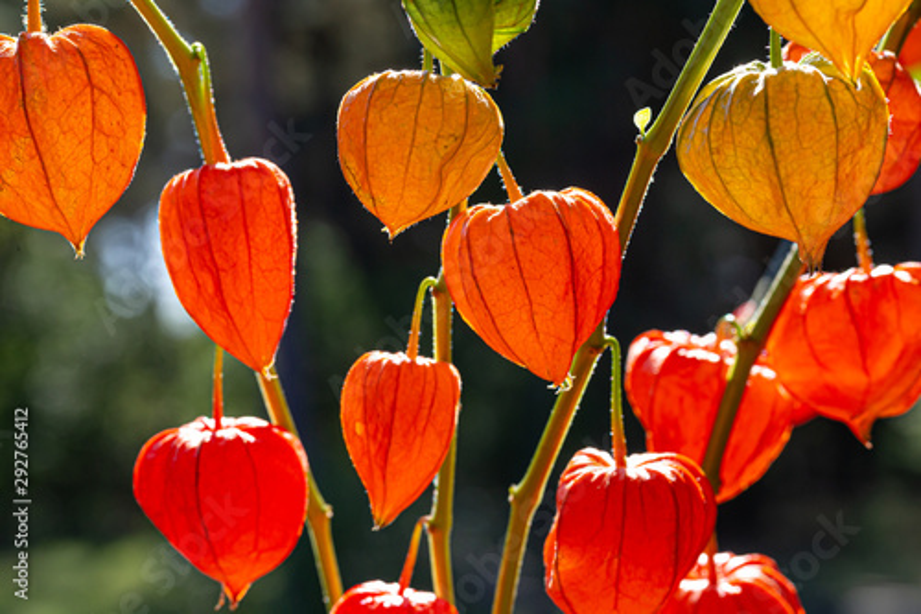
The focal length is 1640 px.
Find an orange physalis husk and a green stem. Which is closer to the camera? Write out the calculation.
Orange physalis husk: at (233, 253), depth ≈ 39.6 cm
Green stem: at (450, 460), depth ≈ 46.7 cm
Depths: 39.6 < 46.7
Answer: orange physalis husk
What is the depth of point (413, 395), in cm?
42.4
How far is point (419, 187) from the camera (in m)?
0.384
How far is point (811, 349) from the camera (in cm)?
45.3
